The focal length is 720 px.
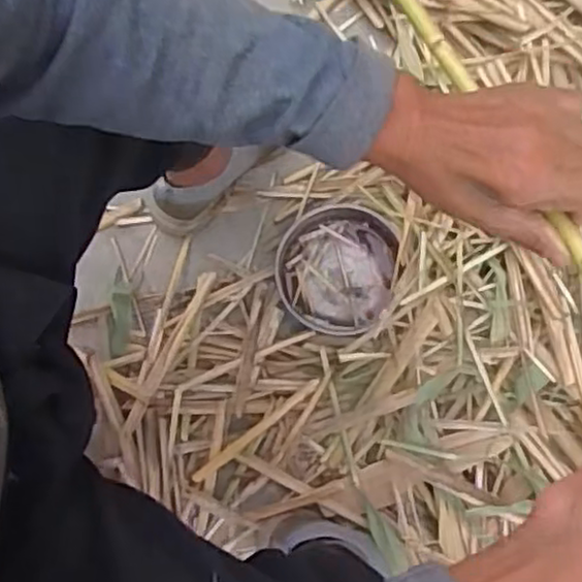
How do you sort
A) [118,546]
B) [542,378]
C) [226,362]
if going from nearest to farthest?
[118,546], [542,378], [226,362]

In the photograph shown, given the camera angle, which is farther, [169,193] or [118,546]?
[169,193]

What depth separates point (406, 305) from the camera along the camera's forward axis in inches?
33.20

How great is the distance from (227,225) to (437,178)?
0.585m

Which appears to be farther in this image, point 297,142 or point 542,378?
point 542,378

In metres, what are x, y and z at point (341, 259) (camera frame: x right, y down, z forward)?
(0.067, -0.042, 0.947)

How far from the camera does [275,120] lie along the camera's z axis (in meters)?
0.410

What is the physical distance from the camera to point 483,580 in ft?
1.242

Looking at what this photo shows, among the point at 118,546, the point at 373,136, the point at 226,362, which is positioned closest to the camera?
the point at 373,136

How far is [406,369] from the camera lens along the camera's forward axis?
843mm

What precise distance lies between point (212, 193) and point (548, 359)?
0.462m

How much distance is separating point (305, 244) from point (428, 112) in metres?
0.504

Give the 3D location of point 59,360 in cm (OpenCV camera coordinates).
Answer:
(-16.6, 5.0, 52.9)

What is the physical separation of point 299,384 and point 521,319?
0.280m

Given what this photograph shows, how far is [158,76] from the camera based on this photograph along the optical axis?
0.395 meters

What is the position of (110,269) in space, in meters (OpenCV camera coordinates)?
(-0.243, -0.029, 0.990)

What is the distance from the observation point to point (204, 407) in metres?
0.894

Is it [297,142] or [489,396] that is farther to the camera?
[489,396]

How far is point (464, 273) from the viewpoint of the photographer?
855 mm

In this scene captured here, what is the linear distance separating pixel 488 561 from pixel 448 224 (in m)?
0.539

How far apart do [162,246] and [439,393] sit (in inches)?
16.58

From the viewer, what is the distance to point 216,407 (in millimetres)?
892

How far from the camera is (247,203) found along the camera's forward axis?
982 mm
